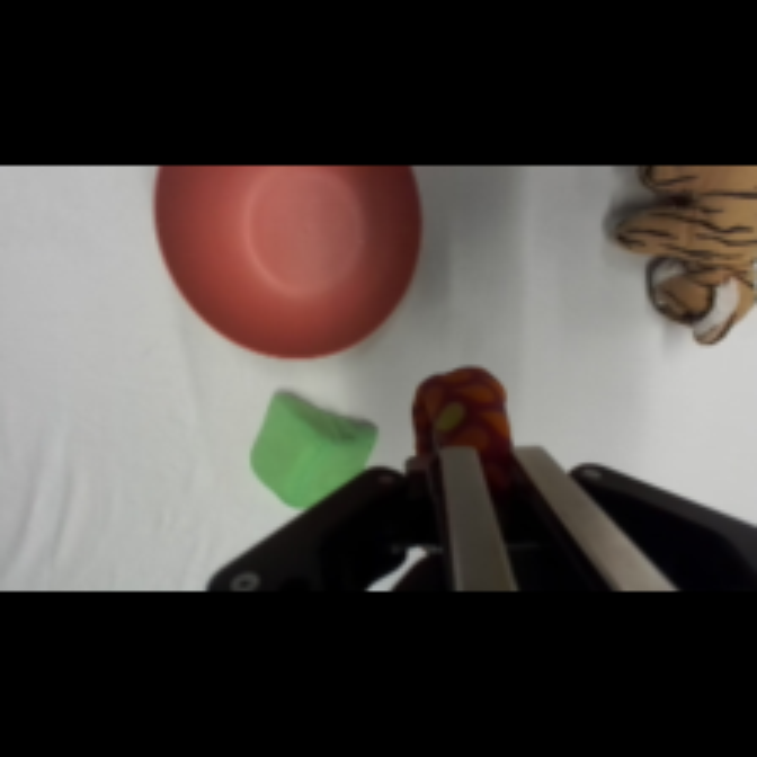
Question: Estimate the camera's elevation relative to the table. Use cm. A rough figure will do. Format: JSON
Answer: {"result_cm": 34}

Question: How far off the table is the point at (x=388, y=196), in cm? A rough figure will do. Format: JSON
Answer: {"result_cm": 2}

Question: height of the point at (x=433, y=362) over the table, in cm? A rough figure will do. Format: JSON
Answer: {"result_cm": 0}

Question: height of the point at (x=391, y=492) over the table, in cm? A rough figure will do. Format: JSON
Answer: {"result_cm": 24}

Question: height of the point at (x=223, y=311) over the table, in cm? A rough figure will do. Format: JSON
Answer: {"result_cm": 4}

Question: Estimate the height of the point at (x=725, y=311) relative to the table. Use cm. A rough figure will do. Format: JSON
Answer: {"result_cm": 6}

